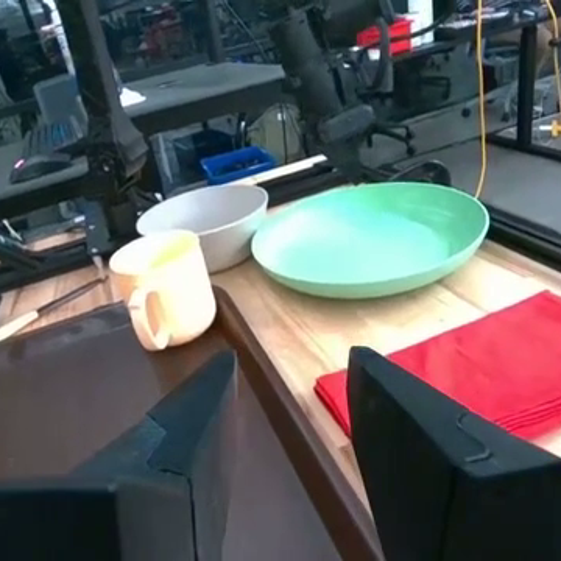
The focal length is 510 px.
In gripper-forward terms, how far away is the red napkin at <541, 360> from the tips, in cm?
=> 22.2 centimeters
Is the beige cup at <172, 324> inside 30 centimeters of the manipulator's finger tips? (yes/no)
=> no
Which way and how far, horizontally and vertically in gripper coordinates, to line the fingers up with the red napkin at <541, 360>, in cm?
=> right 20.4 centimeters, down 12.4 centimeters
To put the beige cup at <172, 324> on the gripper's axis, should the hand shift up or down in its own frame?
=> down
